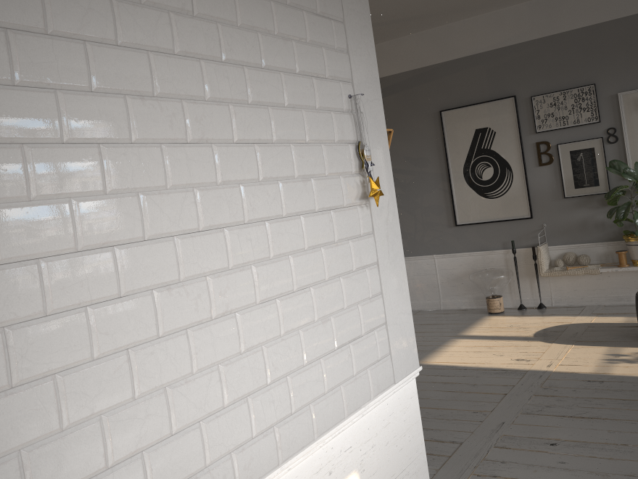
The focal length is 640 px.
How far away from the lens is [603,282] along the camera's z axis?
6.11m

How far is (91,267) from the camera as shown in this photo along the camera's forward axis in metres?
1.43

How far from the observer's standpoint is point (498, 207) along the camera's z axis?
21.4 ft

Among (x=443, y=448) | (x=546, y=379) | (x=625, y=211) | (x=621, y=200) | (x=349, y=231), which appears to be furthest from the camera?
(x=621, y=200)

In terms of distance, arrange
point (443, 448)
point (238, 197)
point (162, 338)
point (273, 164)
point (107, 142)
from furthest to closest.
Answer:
point (443, 448) > point (273, 164) > point (238, 197) > point (162, 338) > point (107, 142)

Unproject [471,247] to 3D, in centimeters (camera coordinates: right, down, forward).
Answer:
(161, 8, 678)

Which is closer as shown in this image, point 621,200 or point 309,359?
point 309,359

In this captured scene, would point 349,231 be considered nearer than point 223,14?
No

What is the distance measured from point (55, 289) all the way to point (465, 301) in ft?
19.5

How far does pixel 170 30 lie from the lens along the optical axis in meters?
1.68

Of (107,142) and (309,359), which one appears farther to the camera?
(309,359)

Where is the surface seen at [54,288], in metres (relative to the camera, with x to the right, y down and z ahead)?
(-0.55, 0.10, 1.35)

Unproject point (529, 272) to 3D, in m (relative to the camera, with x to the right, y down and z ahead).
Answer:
(2.12, 0.33, 6.48)

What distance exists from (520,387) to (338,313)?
91.6 inches

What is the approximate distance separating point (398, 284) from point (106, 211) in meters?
1.46

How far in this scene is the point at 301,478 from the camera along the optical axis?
6.73 ft

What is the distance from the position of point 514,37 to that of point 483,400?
3.84 metres

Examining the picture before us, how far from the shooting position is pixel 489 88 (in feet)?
21.2

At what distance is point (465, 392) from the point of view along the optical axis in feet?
13.8

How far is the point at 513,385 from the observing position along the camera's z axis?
420cm

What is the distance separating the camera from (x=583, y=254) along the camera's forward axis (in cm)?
607

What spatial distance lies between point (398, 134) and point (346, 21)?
4.65 metres

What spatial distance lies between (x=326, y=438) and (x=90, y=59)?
1.38 m
